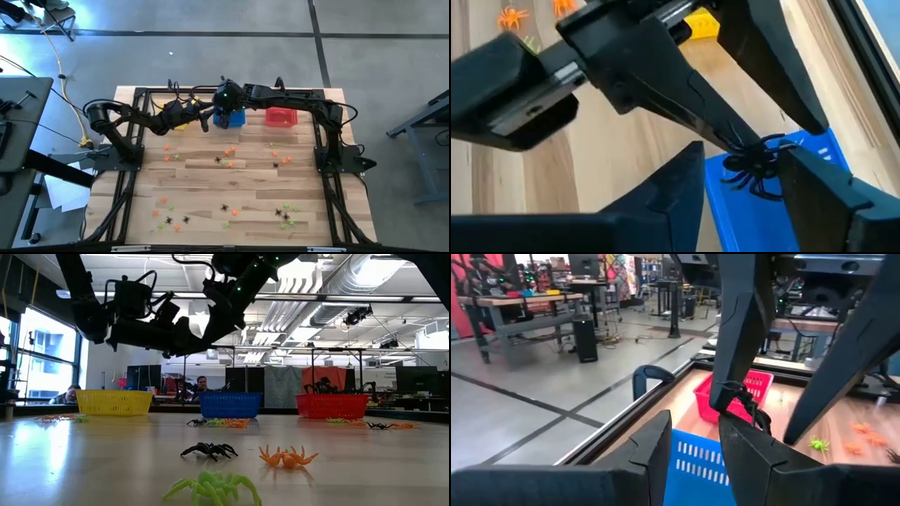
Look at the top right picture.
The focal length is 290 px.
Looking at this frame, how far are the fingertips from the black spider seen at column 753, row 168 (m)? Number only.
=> 0.013
